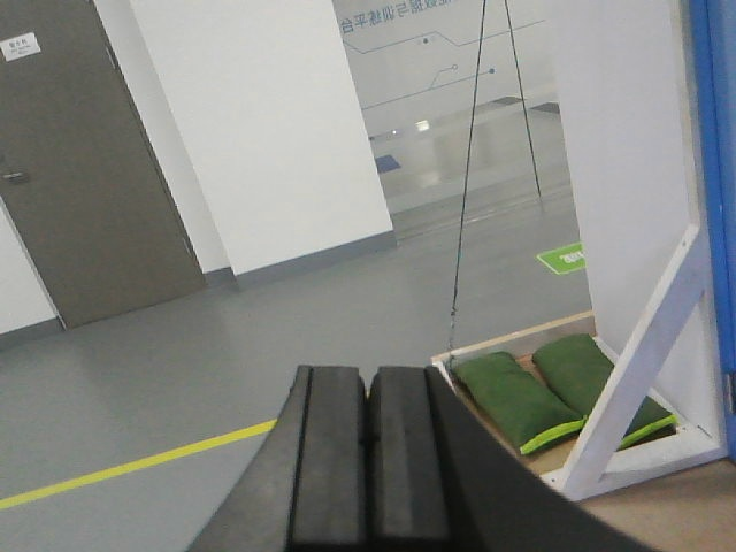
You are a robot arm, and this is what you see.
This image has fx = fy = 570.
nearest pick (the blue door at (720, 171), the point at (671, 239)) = the blue door at (720, 171)
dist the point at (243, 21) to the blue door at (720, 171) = 2.38 metres
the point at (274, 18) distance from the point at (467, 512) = 3.01 metres
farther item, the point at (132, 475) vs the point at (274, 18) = the point at (274, 18)
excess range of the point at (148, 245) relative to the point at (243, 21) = 0.52 metres
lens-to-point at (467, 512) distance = 0.07 metres
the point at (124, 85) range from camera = 3.03 metres
